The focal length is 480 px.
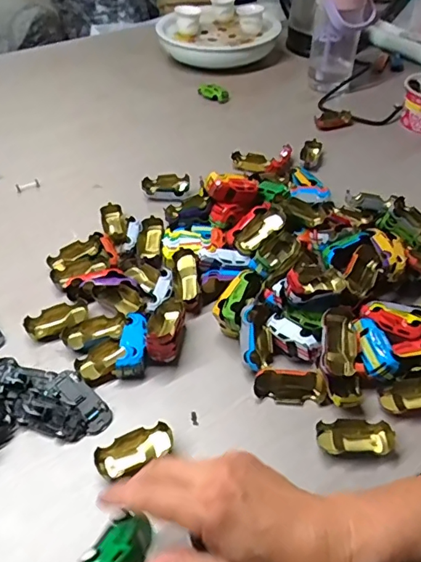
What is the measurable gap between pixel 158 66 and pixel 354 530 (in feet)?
3.099

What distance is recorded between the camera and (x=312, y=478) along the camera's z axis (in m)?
0.393

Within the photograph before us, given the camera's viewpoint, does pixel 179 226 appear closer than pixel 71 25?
Yes

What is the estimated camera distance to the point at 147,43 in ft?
3.648

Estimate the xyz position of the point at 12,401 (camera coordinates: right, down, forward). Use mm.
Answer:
(-179, 109, 435)

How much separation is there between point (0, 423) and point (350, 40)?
2.616 feet

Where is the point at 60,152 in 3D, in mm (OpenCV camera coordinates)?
(-240, -207, 778)

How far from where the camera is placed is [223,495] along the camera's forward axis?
0.271 m

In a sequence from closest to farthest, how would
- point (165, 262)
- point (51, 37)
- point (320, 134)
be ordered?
point (165, 262) → point (320, 134) → point (51, 37)

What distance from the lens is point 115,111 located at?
88.8 cm

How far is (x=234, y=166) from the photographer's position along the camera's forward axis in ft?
2.357

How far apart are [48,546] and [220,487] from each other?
17.3 centimetres

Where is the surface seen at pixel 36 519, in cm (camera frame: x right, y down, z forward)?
(-13.5, 18.6, 37.3)

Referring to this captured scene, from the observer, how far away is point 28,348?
0.487 meters

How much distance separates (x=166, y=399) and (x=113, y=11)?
2.127 metres

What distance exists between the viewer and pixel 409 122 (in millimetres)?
751

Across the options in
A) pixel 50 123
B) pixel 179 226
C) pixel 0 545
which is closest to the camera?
pixel 0 545

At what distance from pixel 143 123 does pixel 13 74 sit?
0.385m

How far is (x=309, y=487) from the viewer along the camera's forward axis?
0.387 metres

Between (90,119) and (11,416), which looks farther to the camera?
(90,119)

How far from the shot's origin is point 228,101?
0.858 m

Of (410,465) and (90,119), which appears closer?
(410,465)

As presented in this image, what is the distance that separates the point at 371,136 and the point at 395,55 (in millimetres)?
283
